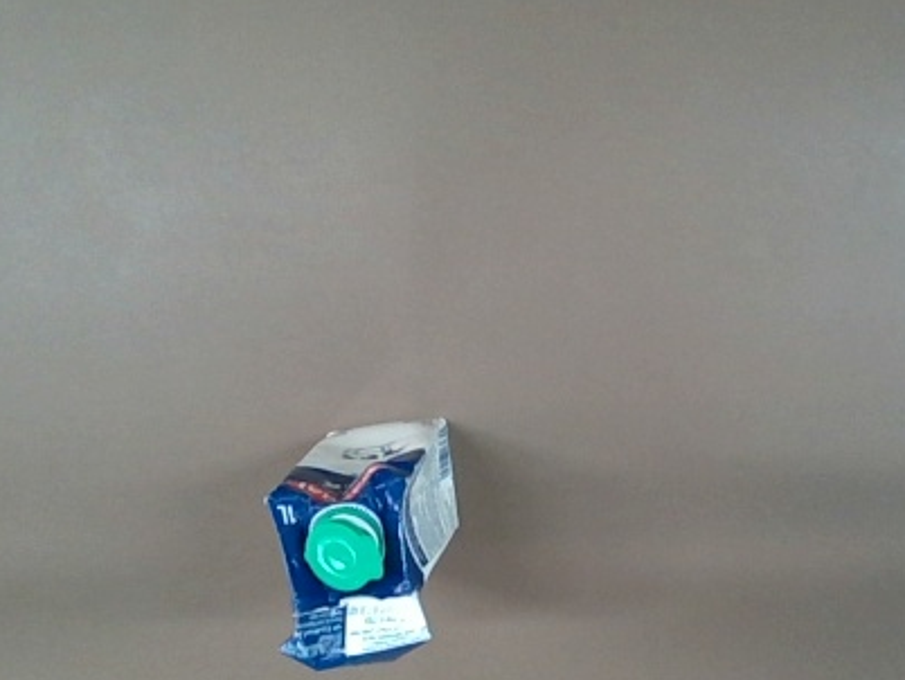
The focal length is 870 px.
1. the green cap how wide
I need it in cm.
About 3.3 cm.
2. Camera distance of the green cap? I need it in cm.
Approximately 35.9 cm.
